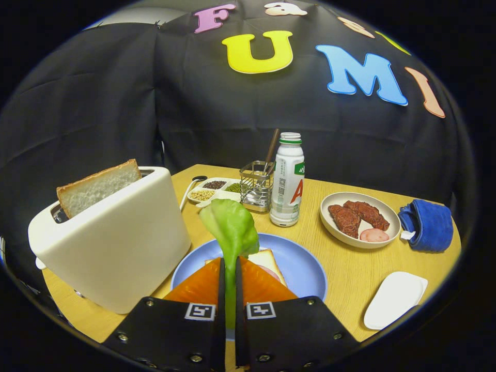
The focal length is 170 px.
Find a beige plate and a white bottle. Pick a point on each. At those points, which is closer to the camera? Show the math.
Beige plate: at (338, 198), depth ≈ 37.2 cm
White bottle: at (290, 158), depth ≈ 26.4 cm
Compare the depths: 26.4 < 37.2
Answer: white bottle
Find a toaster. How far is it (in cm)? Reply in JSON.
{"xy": [113, 249], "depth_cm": 13.5}
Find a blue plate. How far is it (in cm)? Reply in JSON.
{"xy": [299, 265], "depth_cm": 21.2}
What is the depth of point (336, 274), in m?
0.19
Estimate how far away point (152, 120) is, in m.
0.78
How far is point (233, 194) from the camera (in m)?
0.45
